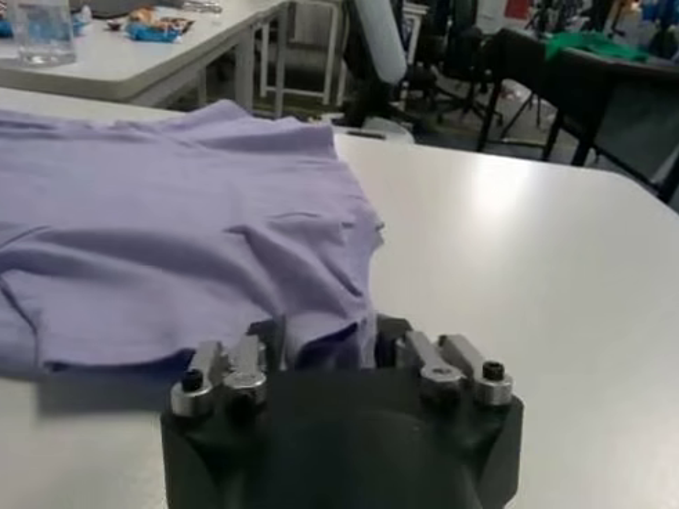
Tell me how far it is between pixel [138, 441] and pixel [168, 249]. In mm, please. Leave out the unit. 122
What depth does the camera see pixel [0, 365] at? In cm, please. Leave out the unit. 25.3
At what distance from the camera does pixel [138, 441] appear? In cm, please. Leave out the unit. 19.8
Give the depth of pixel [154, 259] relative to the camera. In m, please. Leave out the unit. 0.283
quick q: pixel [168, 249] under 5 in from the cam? no
